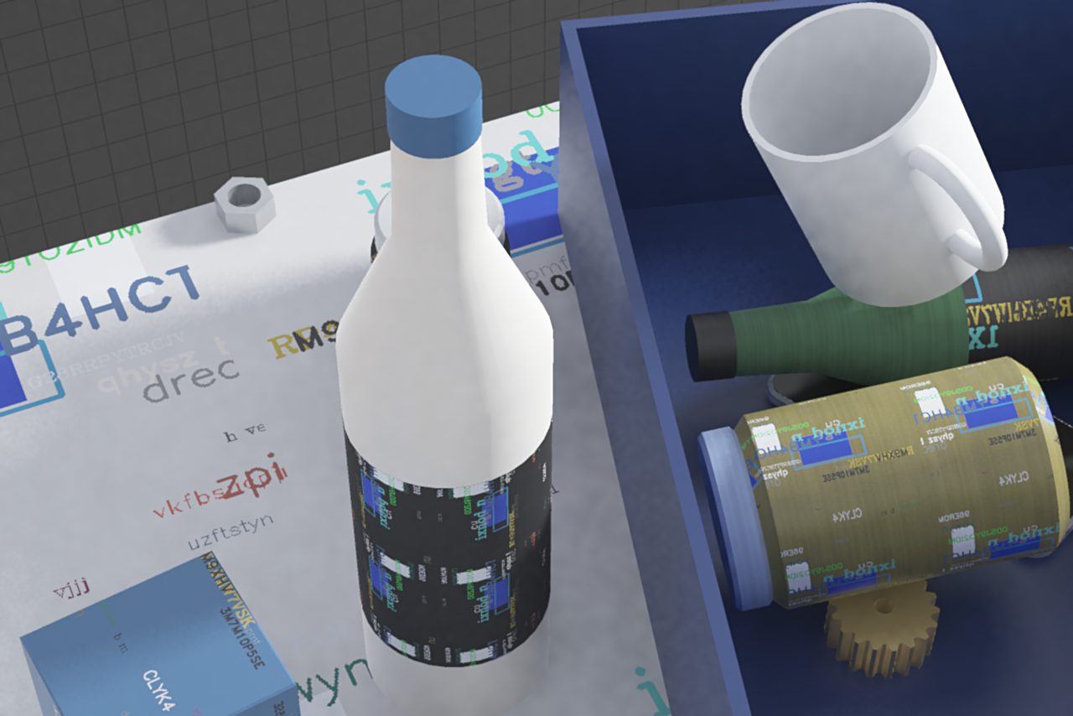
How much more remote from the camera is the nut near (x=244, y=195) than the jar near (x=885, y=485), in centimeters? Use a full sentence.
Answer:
Behind the jar near (x=885, y=485), at a greater camera distance, sits the nut near (x=244, y=195), by 24.0cm.
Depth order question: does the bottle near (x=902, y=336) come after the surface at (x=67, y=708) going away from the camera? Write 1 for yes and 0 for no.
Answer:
1
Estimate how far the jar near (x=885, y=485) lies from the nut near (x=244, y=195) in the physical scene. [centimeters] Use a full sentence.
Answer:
The vector from the nut near (x=244, y=195) to the jar near (x=885, y=485) has a length of 39.0cm.
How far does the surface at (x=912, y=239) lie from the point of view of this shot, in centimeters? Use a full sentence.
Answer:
By my estimate, the surface at (x=912, y=239) is 88.8cm from the camera.
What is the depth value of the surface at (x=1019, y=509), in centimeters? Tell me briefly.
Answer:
The surface at (x=1019, y=509) is at a depth of 82.8cm.
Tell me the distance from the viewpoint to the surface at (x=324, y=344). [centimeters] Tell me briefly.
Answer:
The camera is separated from the surface at (x=324, y=344) by 100.5cm.
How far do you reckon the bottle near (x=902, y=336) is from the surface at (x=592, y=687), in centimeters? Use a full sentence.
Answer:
Going straight from the bottle near (x=902, y=336) to the surface at (x=592, y=687) covers 20.3cm.
